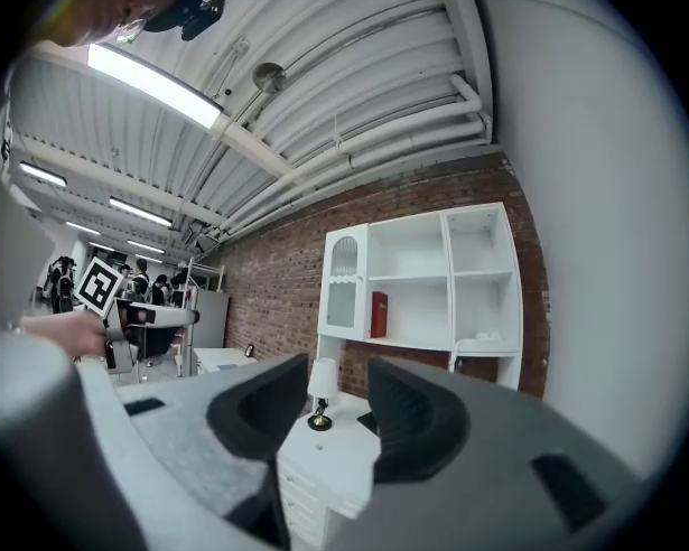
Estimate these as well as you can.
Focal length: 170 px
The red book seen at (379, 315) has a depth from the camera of 914 mm.
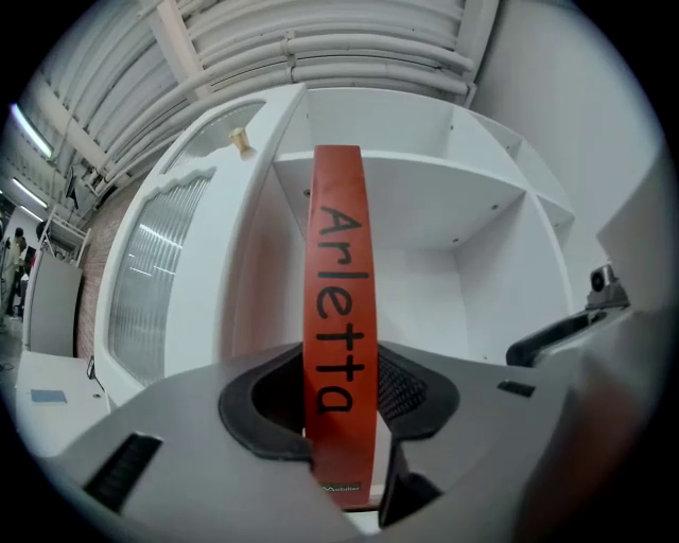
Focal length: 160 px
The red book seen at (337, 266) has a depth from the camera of 101 mm.
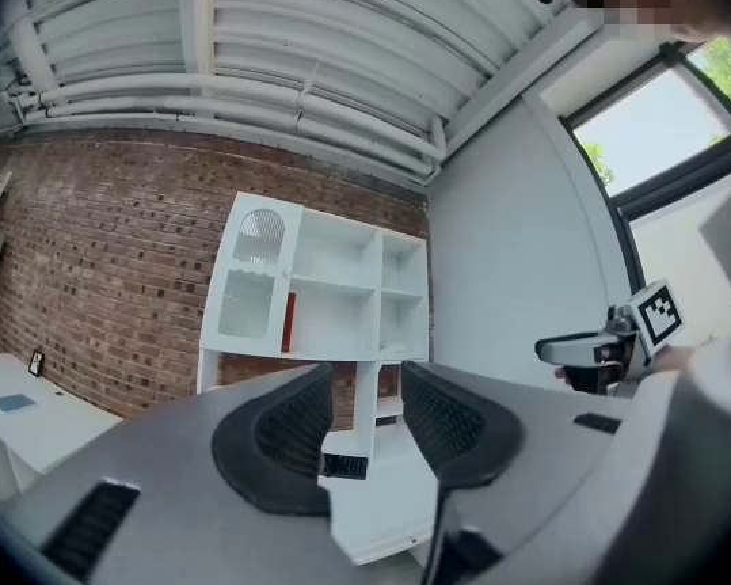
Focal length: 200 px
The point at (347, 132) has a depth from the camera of 1050 mm.
